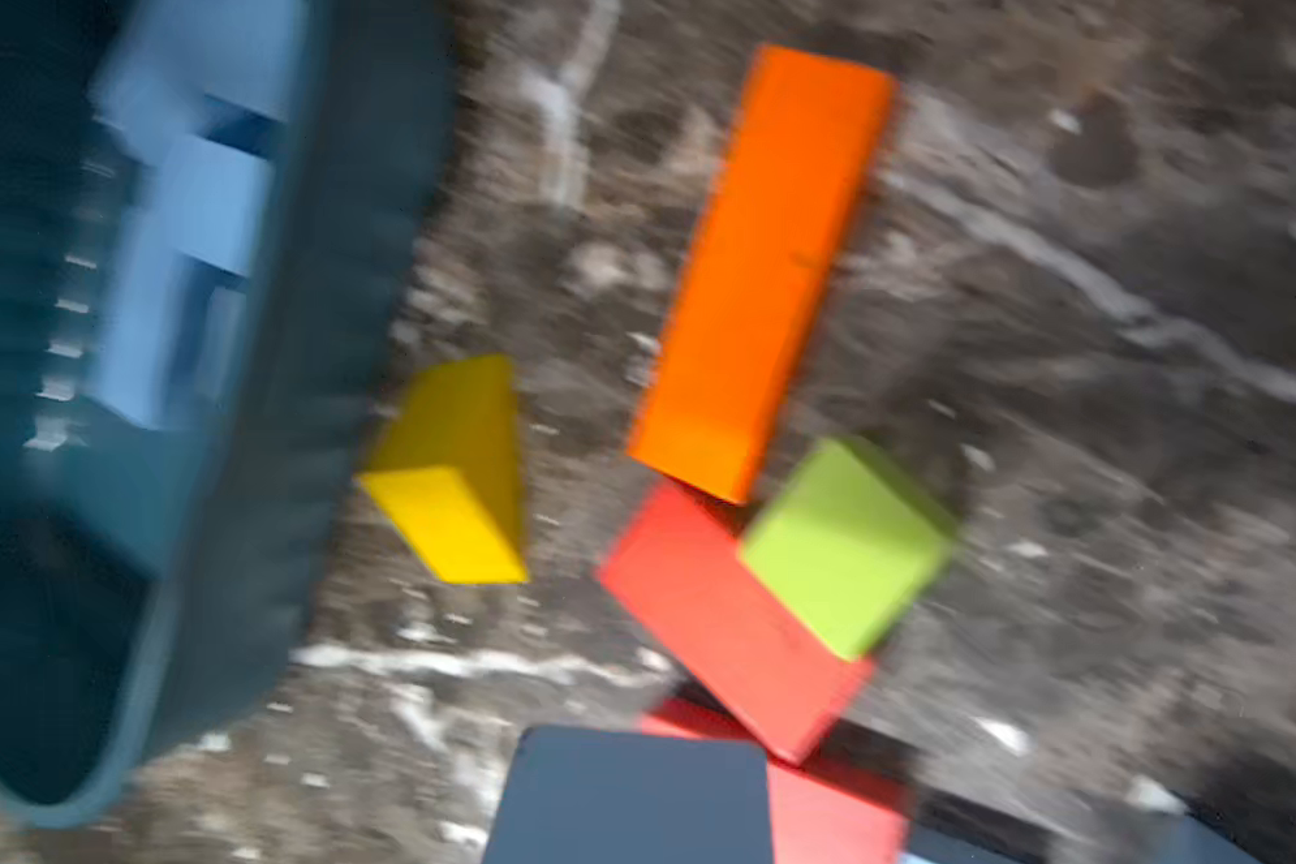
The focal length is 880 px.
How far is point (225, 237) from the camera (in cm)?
23.7
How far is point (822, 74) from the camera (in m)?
0.183
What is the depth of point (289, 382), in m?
0.211
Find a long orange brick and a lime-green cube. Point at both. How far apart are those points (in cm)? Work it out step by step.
Long orange brick: at (817, 106), depth ≈ 18.4 cm
Lime-green cube: at (851, 534), depth ≈ 16.9 cm
Offset in the image plane ≈ 8.3 cm
Depth offset = 18.4 − 16.9 = 1.5 cm
Straight-line distance = √(offset in the image plane² + depth offset²) = √(8.3² + 1.5²) = 8.4 cm
